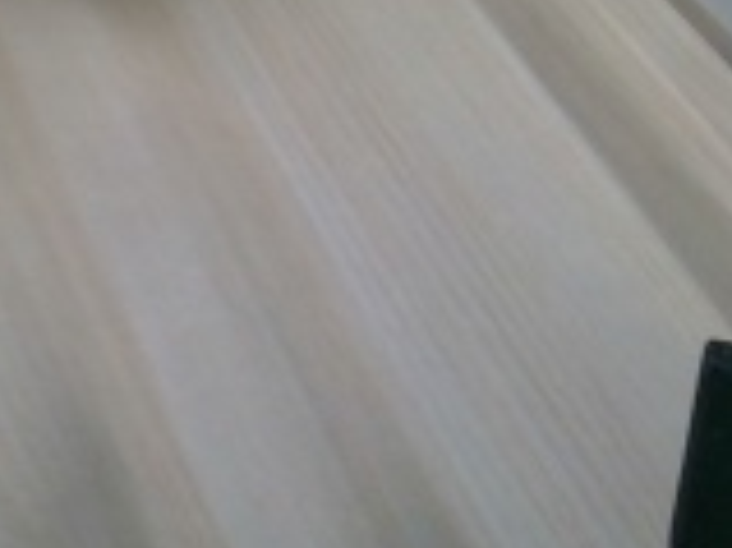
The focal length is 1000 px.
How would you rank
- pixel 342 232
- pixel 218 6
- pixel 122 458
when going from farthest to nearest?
pixel 218 6, pixel 342 232, pixel 122 458

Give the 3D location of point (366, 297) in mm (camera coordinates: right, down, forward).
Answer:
(-1, 4, 154)

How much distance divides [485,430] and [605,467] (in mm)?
16

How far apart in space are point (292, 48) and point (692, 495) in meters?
0.11

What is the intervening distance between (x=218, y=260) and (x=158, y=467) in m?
0.04

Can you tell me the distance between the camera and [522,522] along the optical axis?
138 millimetres

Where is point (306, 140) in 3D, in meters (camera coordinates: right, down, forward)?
(-0.011, -0.022, 0.169)

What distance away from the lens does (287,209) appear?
0.530 ft

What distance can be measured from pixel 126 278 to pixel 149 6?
2.32 inches

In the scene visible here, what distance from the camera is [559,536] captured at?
0.14 m

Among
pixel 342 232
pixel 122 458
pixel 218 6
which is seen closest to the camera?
pixel 122 458

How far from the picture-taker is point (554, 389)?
14.9 cm

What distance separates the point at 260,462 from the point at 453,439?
27mm

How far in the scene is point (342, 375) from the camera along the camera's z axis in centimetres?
14.7

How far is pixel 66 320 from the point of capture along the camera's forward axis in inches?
5.81

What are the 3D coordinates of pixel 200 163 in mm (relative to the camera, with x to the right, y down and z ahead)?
(-28, -18, 165)

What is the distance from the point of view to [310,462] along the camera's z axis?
0.14m

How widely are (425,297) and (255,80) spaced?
0.166 feet

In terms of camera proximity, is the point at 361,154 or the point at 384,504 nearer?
the point at 384,504

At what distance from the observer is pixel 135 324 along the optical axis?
0.15 m

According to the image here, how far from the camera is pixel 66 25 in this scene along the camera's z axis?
0.587 feet

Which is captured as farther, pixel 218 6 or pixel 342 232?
pixel 218 6

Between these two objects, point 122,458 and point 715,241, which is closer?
point 122,458
